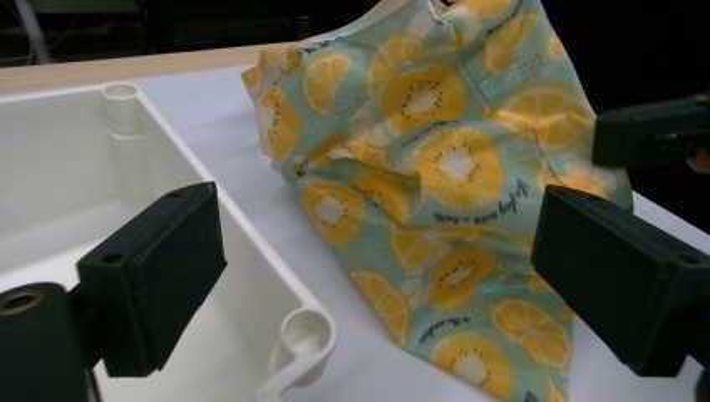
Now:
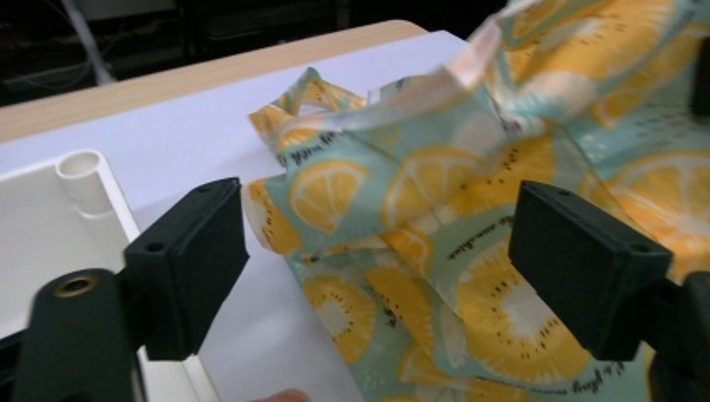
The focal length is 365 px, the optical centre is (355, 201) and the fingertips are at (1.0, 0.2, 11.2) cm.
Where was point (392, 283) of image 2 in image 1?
[370, 182]
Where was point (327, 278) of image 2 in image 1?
[322, 185]
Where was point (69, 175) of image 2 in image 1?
[113, 96]
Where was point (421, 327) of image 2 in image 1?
[396, 205]
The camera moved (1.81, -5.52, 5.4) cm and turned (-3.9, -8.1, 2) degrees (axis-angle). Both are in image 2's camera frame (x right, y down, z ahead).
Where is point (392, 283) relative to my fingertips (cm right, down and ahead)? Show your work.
Same point in image 1: (370, 182)
Lens distortion: small
With the camera's turn undone = (370, 182) rotated by (3.9, 8.1, -2) degrees = (421, 155)
Shift in y = 155 - 283 = -128 px
Pixels from centre = 155 - 201 = -46 px
Depth = (focal length · move down - pixels from centre · move ahead) / shift = (365 · (-5.52) - (-46) · 5.4) / (-128) = (-2014.8 - (-248.4)) / (-128) = -1766.4 / (-128) = 13.8 cm
Right of the camera = (x - centre x) · depth / focal length = (392 - 355) · 13.8 / 365 = 1.4 cm
Down from the camera = (y - centre y) · depth / focal length = (283 - 201) · 13.8 / 365 = 3.1 cm
From the fingertips = (right, down, depth) - fingertips = (1.4, 3.1, 13.8) - (1.0, 0.2, 11.2) = (0.4, 2.9, 2.6) cm
Would closing now pinch that exact spot? no
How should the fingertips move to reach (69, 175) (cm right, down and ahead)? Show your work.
Same point in image 1: (113, 96)
Lens distortion: small
With the camera's turn undone = (113, 96) rotated by (3.9, 8.1, -2) degrees = (174, 85)
Shift in x = 174 - 69 = 105 px
Pixels from centre = 174 - 355 = -181 px
Depth = (focal length · move right - pixels from centre · move ahead) / shift = (365 · 1.81 - (-181) · 5.4) / 105 = (660.65 - (-977.4)) / 105 = 1638.05 / 105 = 15.6 cm
Right of the camera ≈ -12.4 cm
Down from the camera ≈ -1.1 cm
From the fingertips = (right, down, depth) - fingertips = (-12.4, -1.1, 15.6) - (1.0, 0.2, 11.2) = (-13.4, -1.3, 4.4) cm
Would closing now pinch that exact spot? no
